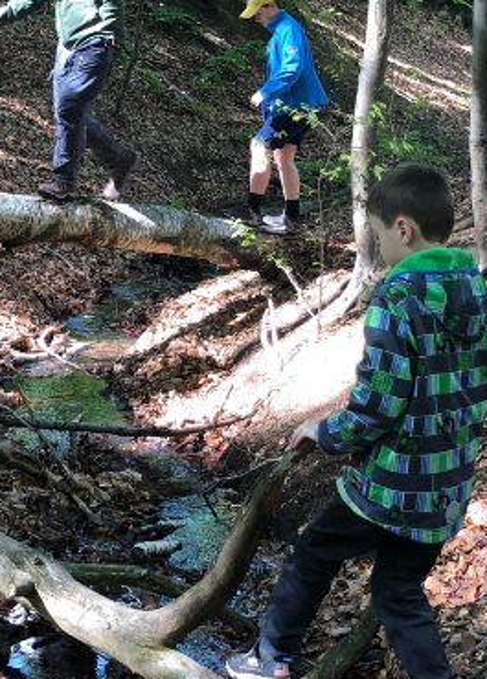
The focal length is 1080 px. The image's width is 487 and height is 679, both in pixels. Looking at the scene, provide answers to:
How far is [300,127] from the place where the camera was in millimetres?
8634

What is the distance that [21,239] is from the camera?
792 centimetres

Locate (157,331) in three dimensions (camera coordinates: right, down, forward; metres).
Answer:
(-0.72, -0.07, 8.94)

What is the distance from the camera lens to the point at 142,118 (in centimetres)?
1444

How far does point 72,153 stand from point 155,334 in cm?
171

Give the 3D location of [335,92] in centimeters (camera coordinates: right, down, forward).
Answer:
(161, -432, 1870)

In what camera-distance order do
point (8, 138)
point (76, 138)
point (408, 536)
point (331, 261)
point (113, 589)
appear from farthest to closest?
point (8, 138), point (331, 261), point (76, 138), point (113, 589), point (408, 536)

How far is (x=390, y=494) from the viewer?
347cm

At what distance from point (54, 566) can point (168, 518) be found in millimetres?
2209

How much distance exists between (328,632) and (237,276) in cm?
485

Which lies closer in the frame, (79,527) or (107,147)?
(79,527)

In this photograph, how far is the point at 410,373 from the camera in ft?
11.0

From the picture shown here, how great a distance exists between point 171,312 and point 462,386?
5936 mm

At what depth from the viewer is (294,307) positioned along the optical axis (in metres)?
8.89

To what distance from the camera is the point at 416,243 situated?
3474mm

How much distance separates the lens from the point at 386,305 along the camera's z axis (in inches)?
132

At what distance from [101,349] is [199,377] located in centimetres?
95

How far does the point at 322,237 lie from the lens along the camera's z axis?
8.74 metres

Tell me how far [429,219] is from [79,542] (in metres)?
3.26

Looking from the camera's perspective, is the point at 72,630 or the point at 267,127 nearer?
the point at 72,630

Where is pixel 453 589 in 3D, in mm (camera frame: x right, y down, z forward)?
(959, 1146, 5113)

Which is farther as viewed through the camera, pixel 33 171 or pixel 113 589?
pixel 33 171

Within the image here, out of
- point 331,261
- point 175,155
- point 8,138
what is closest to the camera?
point 331,261
